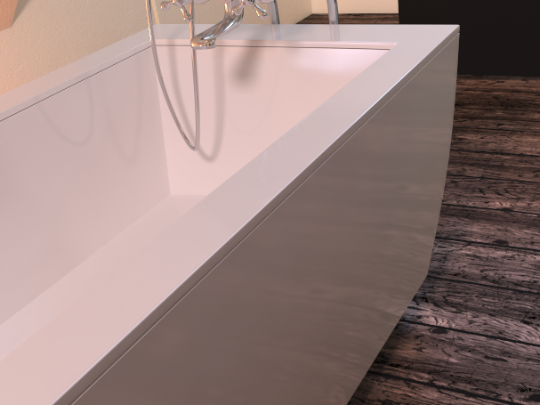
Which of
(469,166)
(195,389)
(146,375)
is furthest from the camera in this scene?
(469,166)

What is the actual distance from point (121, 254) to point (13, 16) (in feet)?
4.62

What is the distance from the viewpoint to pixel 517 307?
1.89 m

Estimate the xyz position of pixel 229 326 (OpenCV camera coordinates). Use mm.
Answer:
(-51, 154, 979)

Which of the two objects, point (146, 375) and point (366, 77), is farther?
point (366, 77)

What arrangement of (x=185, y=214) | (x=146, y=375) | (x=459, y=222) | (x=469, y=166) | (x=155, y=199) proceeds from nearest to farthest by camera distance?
(x=146, y=375) → (x=185, y=214) → (x=155, y=199) → (x=459, y=222) → (x=469, y=166)

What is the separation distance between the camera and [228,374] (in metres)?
1.00

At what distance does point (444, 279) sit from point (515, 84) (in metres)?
1.57

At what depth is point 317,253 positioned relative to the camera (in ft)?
3.92

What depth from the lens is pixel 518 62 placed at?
3.37 meters

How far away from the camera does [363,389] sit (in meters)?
1.69

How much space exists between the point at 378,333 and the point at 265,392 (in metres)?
0.53

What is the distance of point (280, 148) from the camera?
3.90 ft

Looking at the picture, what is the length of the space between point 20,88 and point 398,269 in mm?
877

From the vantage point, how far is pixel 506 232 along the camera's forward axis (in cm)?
221

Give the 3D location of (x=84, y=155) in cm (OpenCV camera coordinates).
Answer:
(-41, -10, 174)

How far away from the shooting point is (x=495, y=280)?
2.00 meters

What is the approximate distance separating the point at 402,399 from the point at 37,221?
85 cm

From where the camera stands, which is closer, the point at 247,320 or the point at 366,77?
the point at 247,320

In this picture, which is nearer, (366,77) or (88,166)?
(366,77)

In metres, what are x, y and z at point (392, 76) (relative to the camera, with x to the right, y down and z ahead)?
(0.22, -0.23, 1.44)

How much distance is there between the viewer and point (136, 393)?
0.82m

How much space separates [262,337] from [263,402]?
11cm
